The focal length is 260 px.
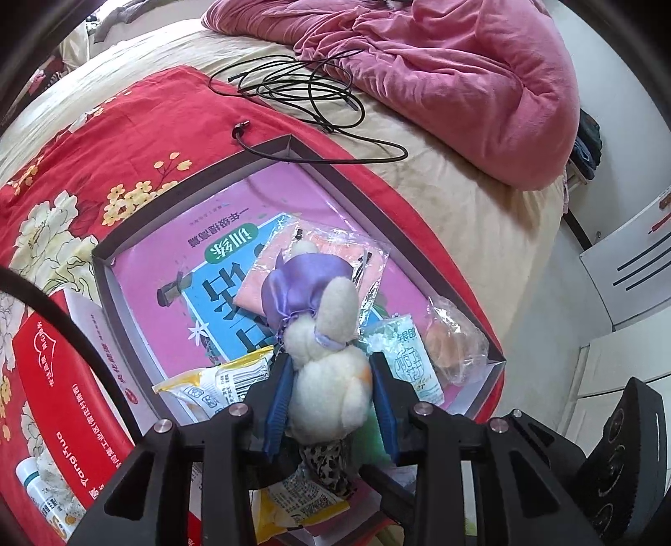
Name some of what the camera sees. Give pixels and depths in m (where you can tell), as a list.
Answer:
- pink quilt [461,71]
- grey tray [356,211]: 0.229 m
- red box [63,399]
- cream plush toy [327,378]: 0.098 m

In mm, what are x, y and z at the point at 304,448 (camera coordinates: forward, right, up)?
(108, -14, -75)

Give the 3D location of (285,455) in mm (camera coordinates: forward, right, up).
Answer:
(99, -22, -73)

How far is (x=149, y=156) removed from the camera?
8.79 inches

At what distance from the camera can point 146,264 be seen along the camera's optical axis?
177 millimetres

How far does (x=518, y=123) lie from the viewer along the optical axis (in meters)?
0.220

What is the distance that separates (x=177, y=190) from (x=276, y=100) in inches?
8.79

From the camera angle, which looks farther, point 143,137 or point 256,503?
point 143,137

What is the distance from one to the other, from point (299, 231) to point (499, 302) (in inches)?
9.17

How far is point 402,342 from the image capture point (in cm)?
17.7

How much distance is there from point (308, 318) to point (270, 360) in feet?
0.104

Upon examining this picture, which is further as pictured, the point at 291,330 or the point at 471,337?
the point at 471,337

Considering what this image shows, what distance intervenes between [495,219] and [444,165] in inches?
4.22

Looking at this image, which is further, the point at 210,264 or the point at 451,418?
the point at 210,264

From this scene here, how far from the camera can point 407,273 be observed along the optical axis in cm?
22.5

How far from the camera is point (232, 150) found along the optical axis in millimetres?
244

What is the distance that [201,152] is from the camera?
0.237 metres

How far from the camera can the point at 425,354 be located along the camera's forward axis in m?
0.177
